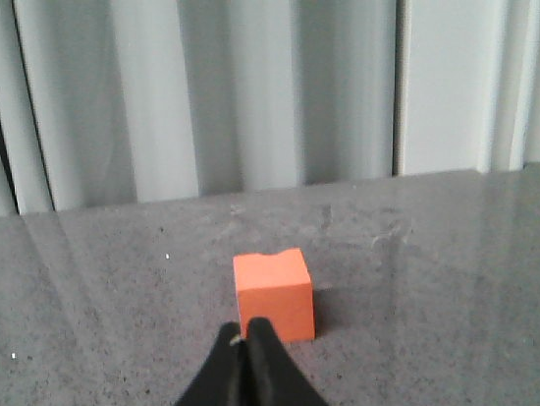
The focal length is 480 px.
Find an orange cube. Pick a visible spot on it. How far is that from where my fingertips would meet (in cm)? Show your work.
Where the fingertips would meet: pixel (253, 356), depth: about 11.7 cm
Orange cube: pixel (273, 284), depth: about 38.1 cm
Forward = object depth - fingertip depth = 38.1 - 11.7 = 26.4 cm
Right of the fingertips: about 1.8 cm
Down from the fingertips: about 1.5 cm
Total distance = sqrt(forward^2 + right^2 + down^2) = sqrt(26.4^2 + 1.8^2 + 1.5^2) = 26.5 cm
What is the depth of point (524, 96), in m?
0.638
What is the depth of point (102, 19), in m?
0.652
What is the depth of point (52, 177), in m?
0.736
